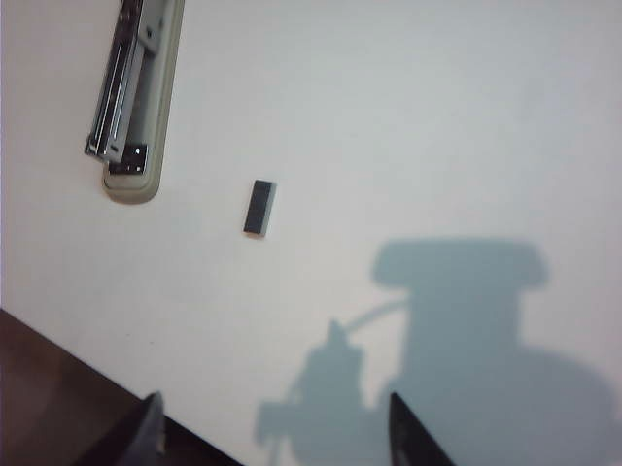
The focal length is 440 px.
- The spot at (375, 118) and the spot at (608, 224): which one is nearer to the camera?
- the spot at (608, 224)
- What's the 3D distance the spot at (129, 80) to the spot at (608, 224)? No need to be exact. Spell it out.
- two hundred ninety-four millimetres
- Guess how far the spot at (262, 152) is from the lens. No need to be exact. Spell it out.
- two hundred eighty-eight millimetres
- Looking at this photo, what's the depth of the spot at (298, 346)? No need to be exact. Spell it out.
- two hundred fifty-six millimetres
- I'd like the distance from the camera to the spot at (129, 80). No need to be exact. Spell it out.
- two hundred eighty-eight millimetres
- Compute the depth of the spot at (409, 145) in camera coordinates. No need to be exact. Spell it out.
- two hundred sixty-four millimetres
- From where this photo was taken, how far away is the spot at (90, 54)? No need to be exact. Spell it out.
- three hundred forty-one millimetres
